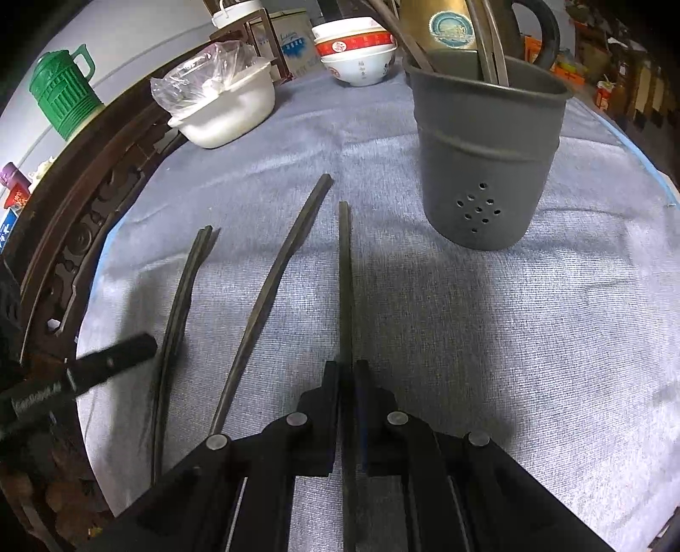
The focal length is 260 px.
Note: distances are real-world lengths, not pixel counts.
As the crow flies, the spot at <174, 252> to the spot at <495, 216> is 267 mm.
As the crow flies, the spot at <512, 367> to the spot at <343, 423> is 89 mm.
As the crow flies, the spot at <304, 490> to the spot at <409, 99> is 382 mm.
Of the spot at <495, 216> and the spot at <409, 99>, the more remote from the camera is the spot at <409, 99>.
